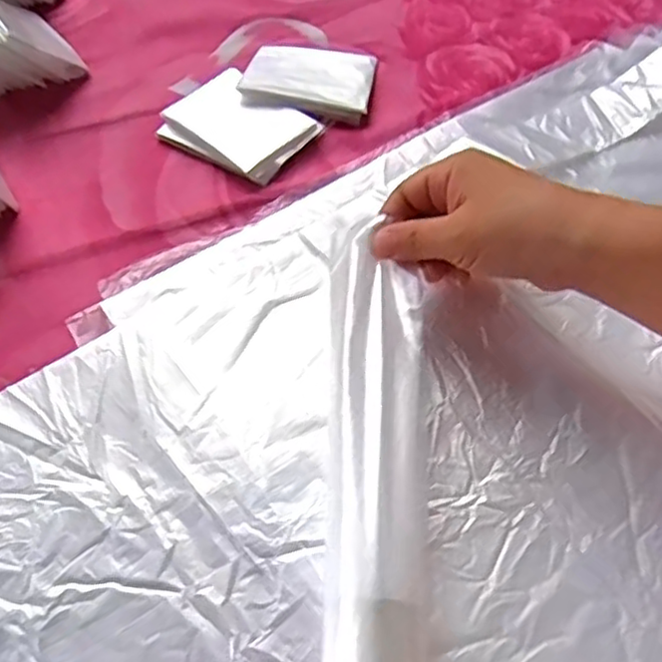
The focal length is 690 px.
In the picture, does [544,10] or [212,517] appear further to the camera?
[544,10]

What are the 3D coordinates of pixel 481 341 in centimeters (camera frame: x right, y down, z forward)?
(8.0, 0.6, 36.8)

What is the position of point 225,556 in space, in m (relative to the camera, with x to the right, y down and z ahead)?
(-0.048, 0.103, 0.315)

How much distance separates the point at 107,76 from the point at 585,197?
1.118ft

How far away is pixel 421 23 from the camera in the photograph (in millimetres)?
510

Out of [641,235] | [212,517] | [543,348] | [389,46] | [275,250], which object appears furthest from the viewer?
[389,46]

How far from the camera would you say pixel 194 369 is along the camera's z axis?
0.36m

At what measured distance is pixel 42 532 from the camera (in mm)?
319

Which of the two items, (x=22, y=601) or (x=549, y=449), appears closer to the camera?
(x=22, y=601)

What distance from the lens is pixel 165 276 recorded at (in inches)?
15.39

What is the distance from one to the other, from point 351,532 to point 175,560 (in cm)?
8.7

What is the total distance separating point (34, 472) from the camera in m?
0.34

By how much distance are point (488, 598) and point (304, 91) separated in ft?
1.07

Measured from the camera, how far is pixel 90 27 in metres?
0.51

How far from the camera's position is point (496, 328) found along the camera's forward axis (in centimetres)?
37.1

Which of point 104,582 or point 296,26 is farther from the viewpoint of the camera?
point 296,26

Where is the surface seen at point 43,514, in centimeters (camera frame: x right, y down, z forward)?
(-13.5, 8.6, 32.4)

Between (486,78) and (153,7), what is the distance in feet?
0.83

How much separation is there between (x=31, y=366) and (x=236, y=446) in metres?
0.12

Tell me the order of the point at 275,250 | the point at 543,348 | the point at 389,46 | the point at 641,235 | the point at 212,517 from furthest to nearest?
the point at 389,46
the point at 275,250
the point at 543,348
the point at 212,517
the point at 641,235

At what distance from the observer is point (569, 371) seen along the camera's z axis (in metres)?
0.36

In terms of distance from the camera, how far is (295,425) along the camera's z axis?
1.134ft

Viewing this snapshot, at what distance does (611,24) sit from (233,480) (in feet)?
1.36
